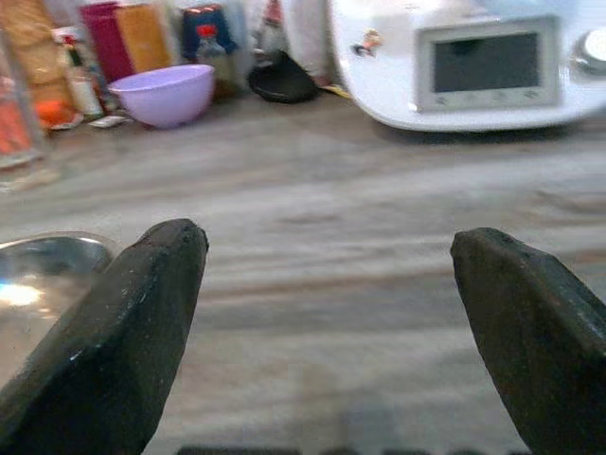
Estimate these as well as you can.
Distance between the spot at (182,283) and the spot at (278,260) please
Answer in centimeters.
15.7
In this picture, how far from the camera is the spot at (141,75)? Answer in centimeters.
56.2
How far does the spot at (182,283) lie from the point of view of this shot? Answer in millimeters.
81
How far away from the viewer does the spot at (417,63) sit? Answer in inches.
13.7
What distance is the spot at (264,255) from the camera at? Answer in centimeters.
24.3
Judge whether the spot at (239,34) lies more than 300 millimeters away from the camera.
yes
